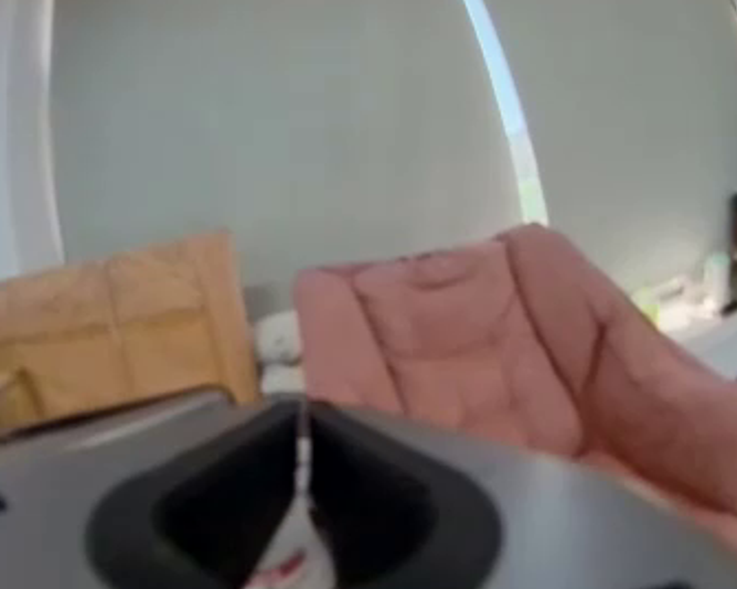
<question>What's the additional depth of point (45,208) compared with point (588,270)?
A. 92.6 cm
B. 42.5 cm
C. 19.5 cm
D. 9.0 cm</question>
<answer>C.</answer>
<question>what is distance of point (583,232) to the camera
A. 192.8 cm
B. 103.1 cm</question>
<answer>B.</answer>
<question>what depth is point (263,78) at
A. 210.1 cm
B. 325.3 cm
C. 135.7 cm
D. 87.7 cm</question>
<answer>D.</answer>
